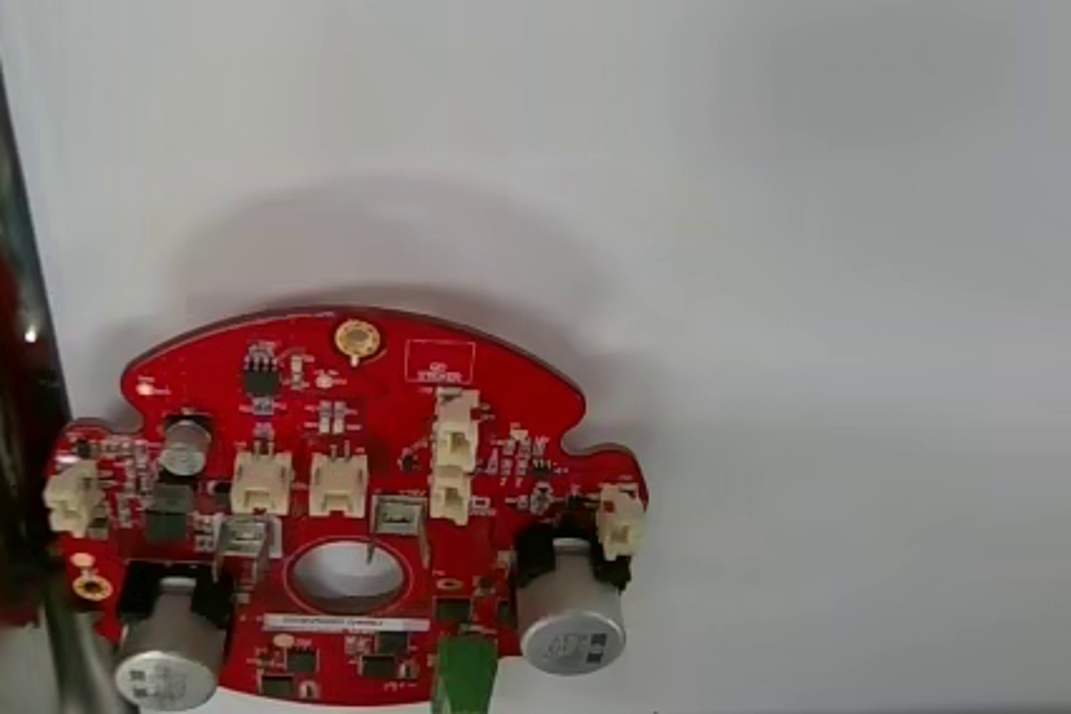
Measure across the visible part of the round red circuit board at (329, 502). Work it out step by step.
Physical span ~ 7.1 cm
Endpoints: (53, 460), (520, 532)
Span in pixels = sqrt((520 - 53)**2 + (532 - 460)**2) = 473 px
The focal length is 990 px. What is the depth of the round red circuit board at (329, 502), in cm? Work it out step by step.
Depth = focal length * physical span / span in pixels = 990 * 7.1 / 473 = 14.9 cm
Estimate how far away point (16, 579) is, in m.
0.16
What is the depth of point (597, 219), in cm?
14.5
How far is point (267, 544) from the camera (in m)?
0.16
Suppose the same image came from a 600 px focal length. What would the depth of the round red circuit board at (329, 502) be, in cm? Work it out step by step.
Depth = focal length * physical span / span in pixels = 600 * 7.1 / 473 = 9.0 cm
